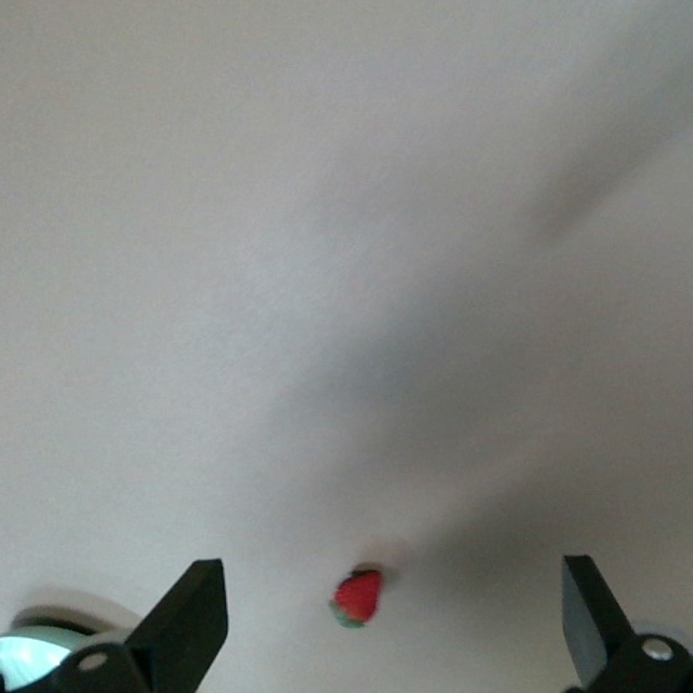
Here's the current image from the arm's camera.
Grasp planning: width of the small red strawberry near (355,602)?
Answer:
That'd be about 2.8 cm.
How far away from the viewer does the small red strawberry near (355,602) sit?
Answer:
Close to 36.3 cm.
